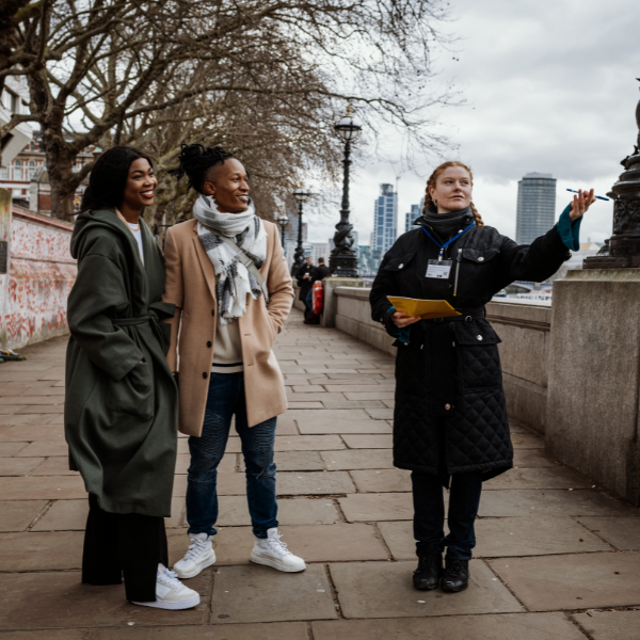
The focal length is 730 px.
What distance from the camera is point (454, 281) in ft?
9.99

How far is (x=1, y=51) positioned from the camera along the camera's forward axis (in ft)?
39.2

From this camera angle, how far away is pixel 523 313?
241 inches

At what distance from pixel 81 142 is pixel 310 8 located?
7.61 metres

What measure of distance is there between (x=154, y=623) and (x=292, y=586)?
0.61 m

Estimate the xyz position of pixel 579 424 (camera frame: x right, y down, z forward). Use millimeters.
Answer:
(1668, 668, 4684)

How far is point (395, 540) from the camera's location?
3.60 metres

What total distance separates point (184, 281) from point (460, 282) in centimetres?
116

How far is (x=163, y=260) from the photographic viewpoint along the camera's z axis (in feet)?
10.0

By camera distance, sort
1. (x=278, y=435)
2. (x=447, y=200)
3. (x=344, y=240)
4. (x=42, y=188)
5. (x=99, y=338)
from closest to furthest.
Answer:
(x=99, y=338) → (x=447, y=200) → (x=278, y=435) → (x=344, y=240) → (x=42, y=188)

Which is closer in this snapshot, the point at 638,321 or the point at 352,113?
the point at 638,321

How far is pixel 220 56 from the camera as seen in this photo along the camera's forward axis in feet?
45.7

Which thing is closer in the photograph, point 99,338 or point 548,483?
point 99,338

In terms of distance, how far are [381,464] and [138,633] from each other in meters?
2.61

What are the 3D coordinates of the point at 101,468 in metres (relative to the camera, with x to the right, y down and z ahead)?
(-0.80, 0.55, 2.69)

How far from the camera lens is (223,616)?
279cm

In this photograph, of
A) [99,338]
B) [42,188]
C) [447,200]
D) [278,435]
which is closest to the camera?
[99,338]

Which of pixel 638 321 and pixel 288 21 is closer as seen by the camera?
pixel 638 321

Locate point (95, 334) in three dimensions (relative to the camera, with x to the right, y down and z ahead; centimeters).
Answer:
(-80, 5, 259)

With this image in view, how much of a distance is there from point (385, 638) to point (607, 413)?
2.32m

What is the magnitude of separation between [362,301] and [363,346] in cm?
136

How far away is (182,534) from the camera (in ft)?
12.0

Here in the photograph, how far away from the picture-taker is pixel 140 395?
2.69 m
